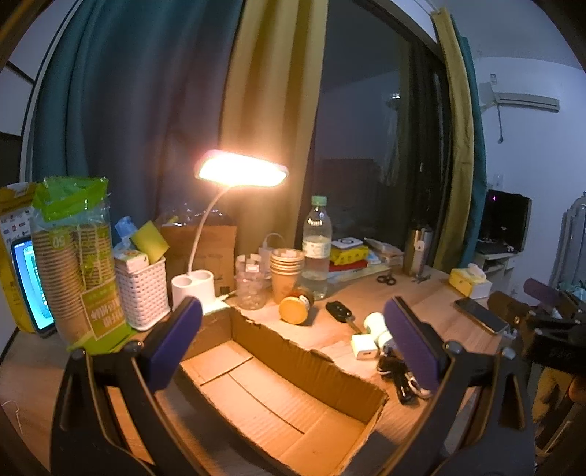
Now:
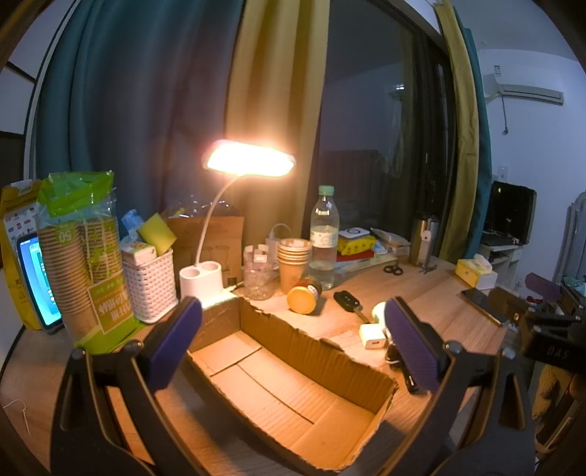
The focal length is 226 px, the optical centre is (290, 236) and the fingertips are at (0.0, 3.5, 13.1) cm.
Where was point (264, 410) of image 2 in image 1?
[255, 419]
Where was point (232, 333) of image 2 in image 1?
[224, 342]
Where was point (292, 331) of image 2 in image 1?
[282, 342]
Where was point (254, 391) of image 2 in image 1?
[244, 401]
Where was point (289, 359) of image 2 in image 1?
[280, 369]
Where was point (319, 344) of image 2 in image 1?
[310, 355]
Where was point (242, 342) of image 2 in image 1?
[233, 351]
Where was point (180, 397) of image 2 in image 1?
[171, 404]
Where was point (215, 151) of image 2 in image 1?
[209, 160]
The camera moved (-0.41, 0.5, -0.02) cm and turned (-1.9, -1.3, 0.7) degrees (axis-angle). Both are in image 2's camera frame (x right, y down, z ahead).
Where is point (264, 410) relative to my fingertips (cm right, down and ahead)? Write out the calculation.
Same point in image 1: (255, 419)
Lens distortion: too large to triangulate
Depth by eye ≈ 20.5 cm
Right of the camera ≈ -3.0 cm
Down from the camera ≈ 20.4 cm
Offset = (right, down, depth) − fingertips = (-3.0, 20.4, 20.5) − (0.0, 3.5, 13.1) = (-3.0, 16.9, 7.4) cm
Between the fingers? no
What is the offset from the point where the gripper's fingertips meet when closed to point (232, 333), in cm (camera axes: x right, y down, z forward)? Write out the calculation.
Same point in image 1: (224, 342)
Lens distortion: too large to triangulate
Depth by eye ≈ 33.8 cm
Right of the camera ≈ -9.6 cm
Down from the camera ≈ 15.9 cm
Offset = (right, down, depth) − fingertips = (-9.6, 15.9, 33.8) − (0.0, 3.5, 13.1) = (-9.6, 12.4, 20.7) cm
Between the fingers? no
